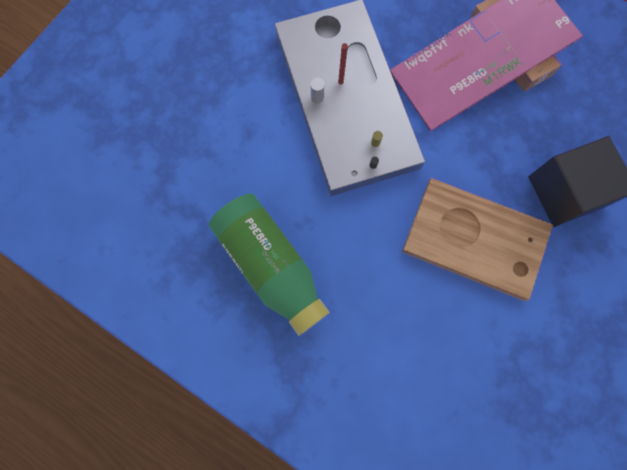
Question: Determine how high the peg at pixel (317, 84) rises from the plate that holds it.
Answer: 0.9 inches

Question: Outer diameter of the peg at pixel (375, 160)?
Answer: 0.3 inches

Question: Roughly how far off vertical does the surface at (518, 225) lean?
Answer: 90 degrees

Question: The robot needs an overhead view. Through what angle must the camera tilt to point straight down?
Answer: 13 degrees

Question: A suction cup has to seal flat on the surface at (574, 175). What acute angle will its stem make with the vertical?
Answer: 0 degrees

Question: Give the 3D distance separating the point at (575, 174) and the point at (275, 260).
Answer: 9.5 inches

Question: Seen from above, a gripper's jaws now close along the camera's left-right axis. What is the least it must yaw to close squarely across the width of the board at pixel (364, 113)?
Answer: 18 degrees

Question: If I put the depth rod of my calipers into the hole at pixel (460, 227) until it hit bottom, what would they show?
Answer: 0.2 inches

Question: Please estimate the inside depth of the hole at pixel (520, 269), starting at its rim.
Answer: 0.3 inches

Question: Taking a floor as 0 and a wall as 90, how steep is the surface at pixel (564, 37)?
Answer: 11 degrees

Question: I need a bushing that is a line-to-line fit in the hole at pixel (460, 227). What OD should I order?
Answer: 1.3 inches

